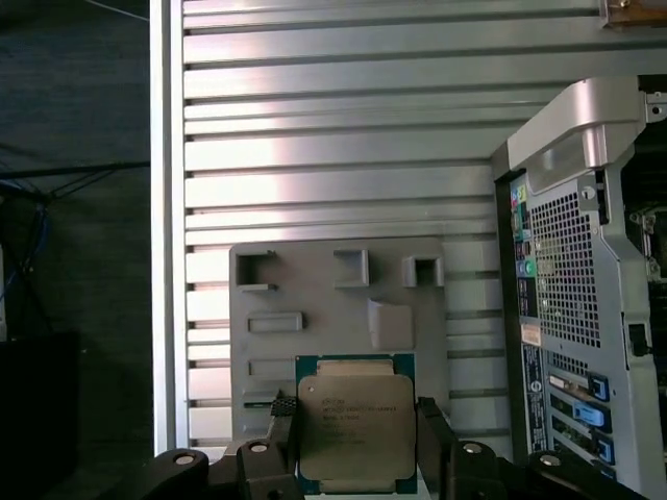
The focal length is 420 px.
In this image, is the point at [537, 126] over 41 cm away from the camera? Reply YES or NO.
NO.
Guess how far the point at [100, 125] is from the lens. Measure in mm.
The z-distance from the camera to the point at [100, 125] is 1325 mm.
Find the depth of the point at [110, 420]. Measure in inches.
The point at [110, 420] sits 48.9 in from the camera.
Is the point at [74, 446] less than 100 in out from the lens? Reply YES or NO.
YES.
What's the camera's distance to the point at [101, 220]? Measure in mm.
Seen from the camera, the point at [101, 220] lies at a depth of 1291 mm.
